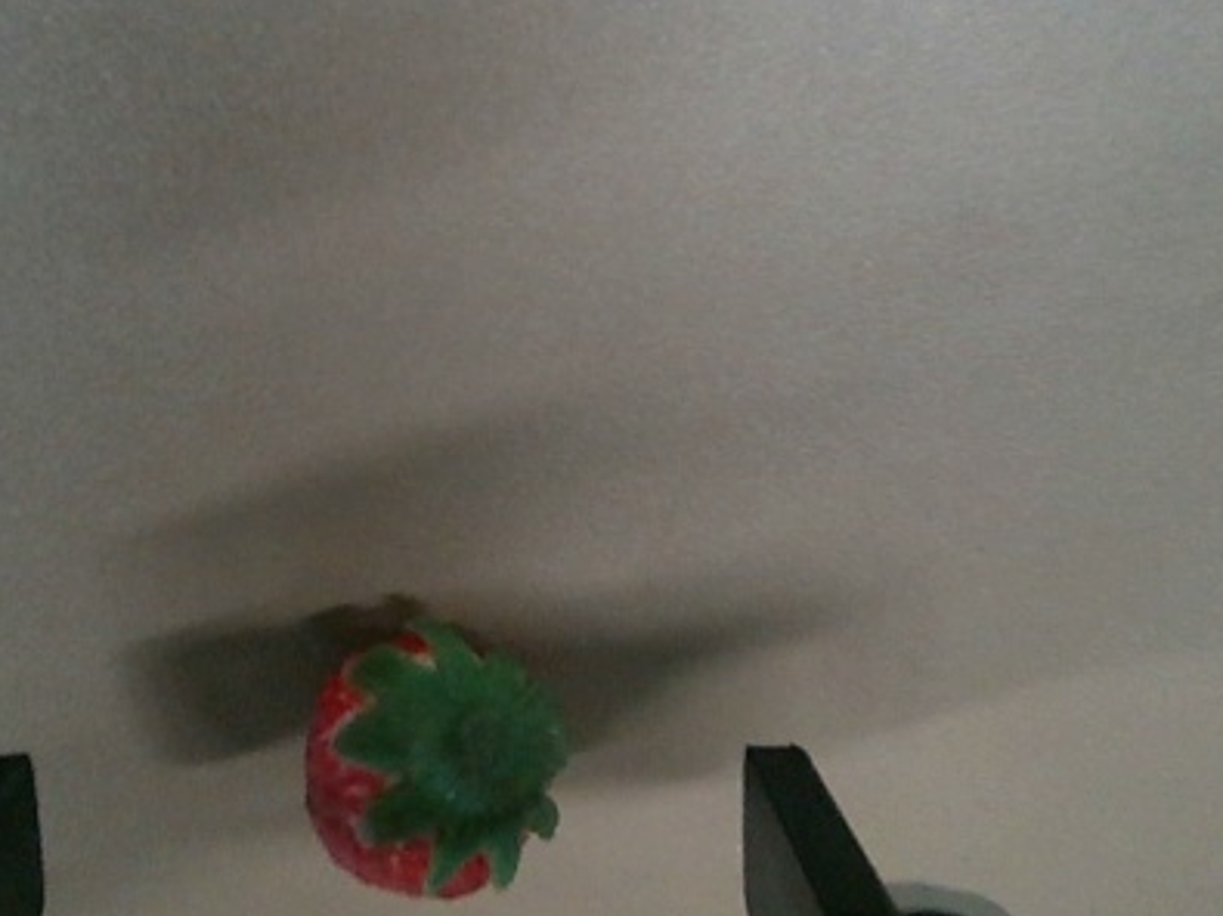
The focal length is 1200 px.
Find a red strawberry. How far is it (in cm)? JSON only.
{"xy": [435, 747], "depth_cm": 14.5}
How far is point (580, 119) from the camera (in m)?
0.14
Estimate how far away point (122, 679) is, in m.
0.16
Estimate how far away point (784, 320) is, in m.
0.14
